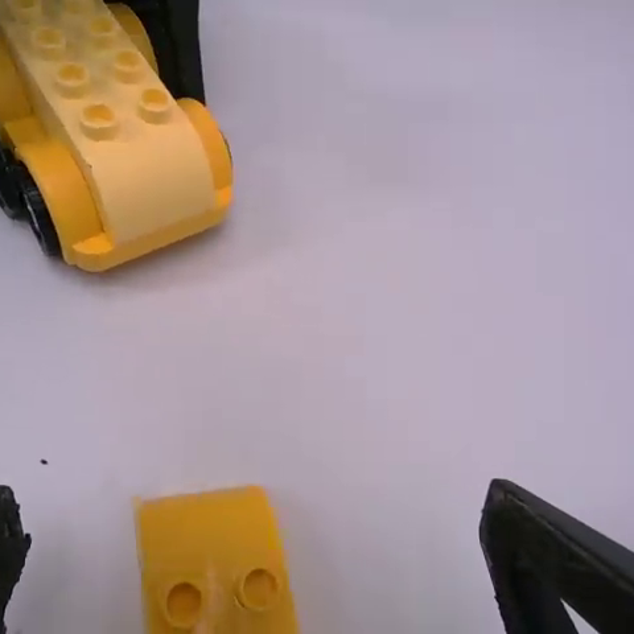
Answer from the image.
The forward offset of the studded yellow block at pixel (210, 547) from the gripper's fingertips along the tool axis is 0.01 metres.
The left/right displacement of the studded yellow block at pixel (210, 547) relative to the tool tip is 0.01 metres left.
In the gripper's frame, the studded yellow block at pixel (210, 547) sits relative to its pointing line, up or down, at 0.02 metres down.
